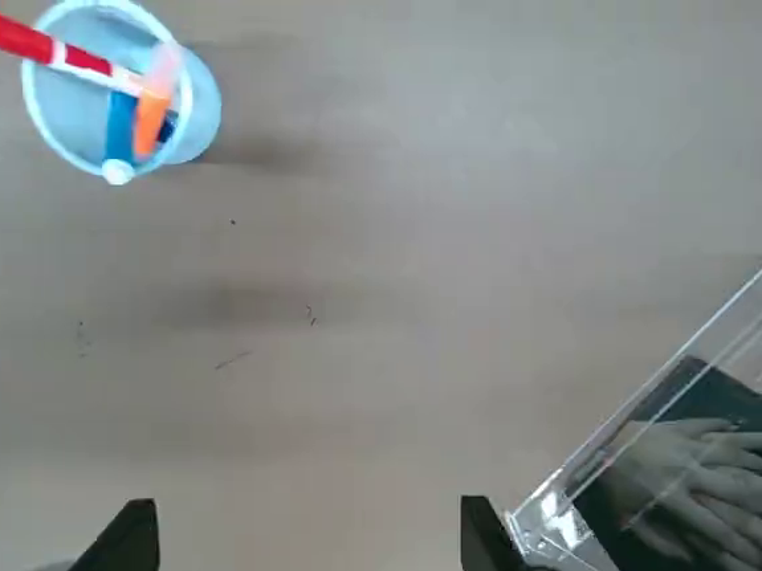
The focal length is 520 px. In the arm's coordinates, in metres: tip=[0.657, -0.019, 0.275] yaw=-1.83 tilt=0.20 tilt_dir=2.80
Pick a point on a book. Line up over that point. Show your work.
Book: at (696, 465)
Where the gripper would land: (337, 285)
Offset right in the picture ~ 0.267 m
Offset up in the picture ~ -0.123 m
Picture right, in the arm's axes = (cos(yaw), sin(yaw)) = (cos(-1.83), sin(-1.83)) = (-0.256, -0.967)
Picture up, in the arm's axes = (-sin(yaw), cos(yaw)) = (0.967, -0.256)
Move = offset right * picture right + offset up * picture up = 0.267 * (-0.256, -0.967) + (-0.123) * (0.967, -0.256) = (-0.187, -0.227) m
Target = tip + move = (0.657, -0.019) + (-0.187, -0.227) = (0.470, -0.246) m
Distance to move = sqrt((-0.187)**2 + (-0.227)**2) = 0.294 m
Lined up to begin with (within 0.02 m)? 0.294 >= 0.02, so no
